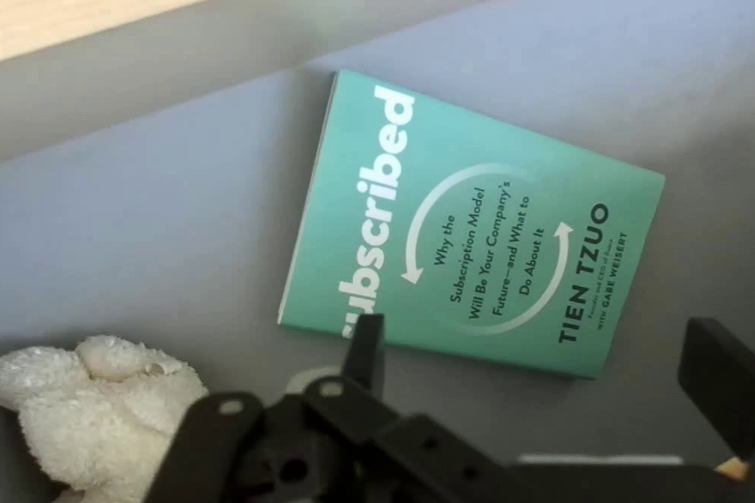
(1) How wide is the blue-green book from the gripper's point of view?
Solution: About 0.158 m across.
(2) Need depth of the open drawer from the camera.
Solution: 0.332 m from the camera.
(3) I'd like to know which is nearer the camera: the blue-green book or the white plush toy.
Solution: The white plush toy is closer.
